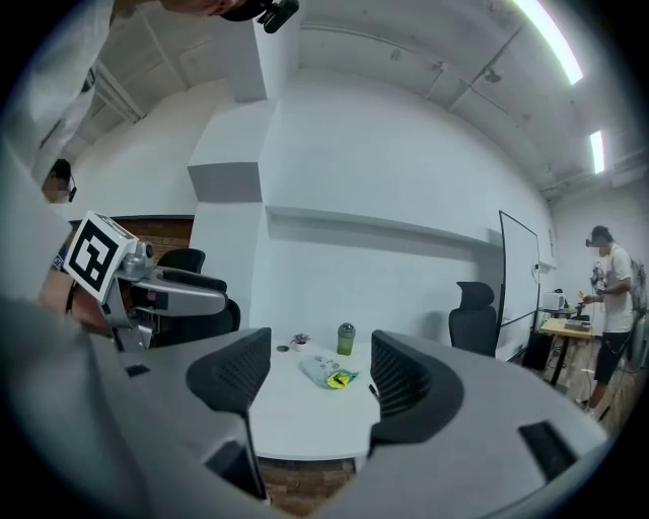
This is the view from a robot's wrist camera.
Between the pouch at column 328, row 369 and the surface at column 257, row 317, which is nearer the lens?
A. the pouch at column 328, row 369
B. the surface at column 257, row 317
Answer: A
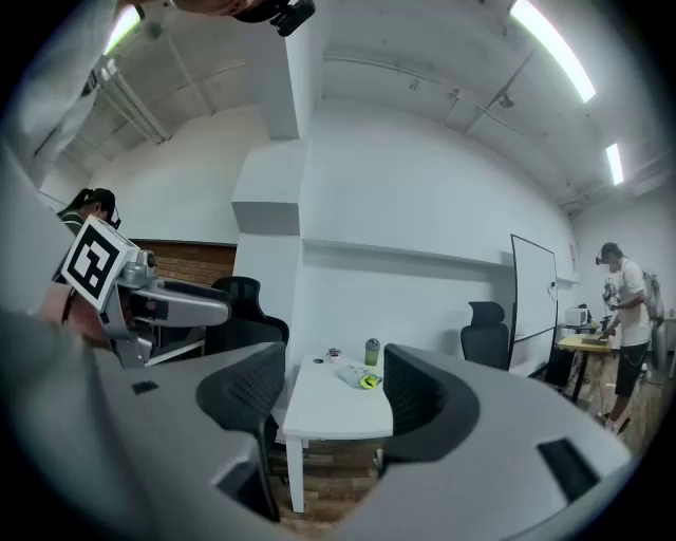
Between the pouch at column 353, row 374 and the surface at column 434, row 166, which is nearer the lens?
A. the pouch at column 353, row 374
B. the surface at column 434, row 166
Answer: A
